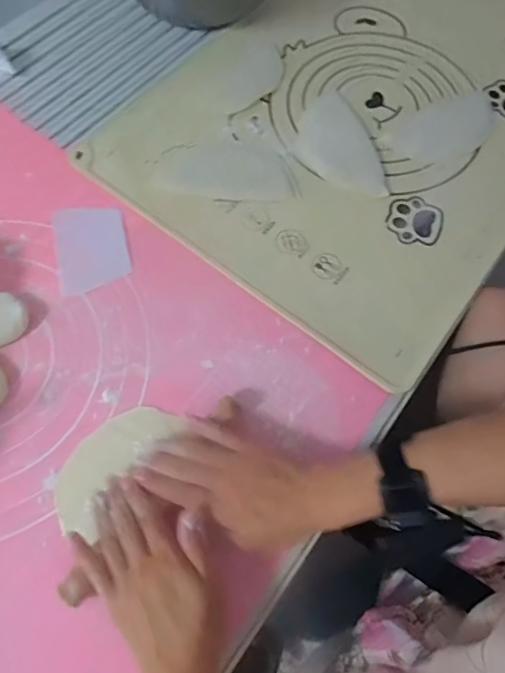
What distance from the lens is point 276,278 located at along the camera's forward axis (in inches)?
20.27

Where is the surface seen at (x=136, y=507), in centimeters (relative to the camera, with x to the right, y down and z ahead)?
(-9.8, 14.4, 37.9)

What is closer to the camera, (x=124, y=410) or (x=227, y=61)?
(x=124, y=410)

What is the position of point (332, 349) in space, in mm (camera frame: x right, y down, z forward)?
(85, 14, 482)

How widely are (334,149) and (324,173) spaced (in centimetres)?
4.1

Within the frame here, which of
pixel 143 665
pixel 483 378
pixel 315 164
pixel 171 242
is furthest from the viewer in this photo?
pixel 315 164

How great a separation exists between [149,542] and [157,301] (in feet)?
0.808

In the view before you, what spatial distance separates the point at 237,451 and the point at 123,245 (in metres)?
0.277

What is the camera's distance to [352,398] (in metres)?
0.462

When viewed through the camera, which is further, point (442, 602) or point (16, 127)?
point (16, 127)

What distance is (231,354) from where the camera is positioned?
476 mm

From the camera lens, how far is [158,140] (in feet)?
1.895

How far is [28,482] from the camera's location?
418 millimetres

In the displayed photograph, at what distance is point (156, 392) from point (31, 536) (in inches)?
6.56

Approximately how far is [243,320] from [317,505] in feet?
0.683

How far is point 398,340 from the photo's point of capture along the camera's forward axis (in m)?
0.492

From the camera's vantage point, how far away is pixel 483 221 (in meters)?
0.561

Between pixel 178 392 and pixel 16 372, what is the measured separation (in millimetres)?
166

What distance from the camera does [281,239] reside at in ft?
1.758

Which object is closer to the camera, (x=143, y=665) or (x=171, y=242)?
(x=143, y=665)

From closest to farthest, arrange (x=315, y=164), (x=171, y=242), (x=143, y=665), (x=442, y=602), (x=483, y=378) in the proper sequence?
(x=143, y=665), (x=442, y=602), (x=483, y=378), (x=171, y=242), (x=315, y=164)

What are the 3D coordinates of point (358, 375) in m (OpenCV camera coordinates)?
(0.111, 0.041, 0.472)

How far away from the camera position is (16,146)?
0.569 metres
